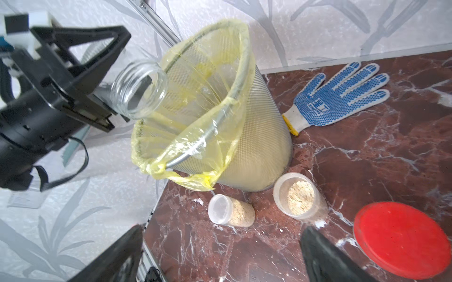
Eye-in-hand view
[request] Which direction and how far sideways to align the fingertips with the red cap at pixel (401, 239) in millimeters? A rough figure will do. Digits only. Positive means right.
[reply] 186
[request] Is the tipped jar at pixel (139, 90) within a radius of 100 mm around the gripper fingertips?
[reply] No
[request] How far must the end effector move forward until its tips are level with the red cap at pixel (401, 239) in millimeters? A rough figure will do. Digits only.
[reply] 44
[request] wrist view, fingers at the red cap at pixel (401, 239), up or down?
[reply] down
